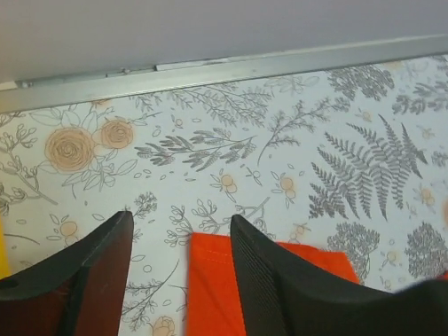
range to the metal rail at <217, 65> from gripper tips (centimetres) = 23.1
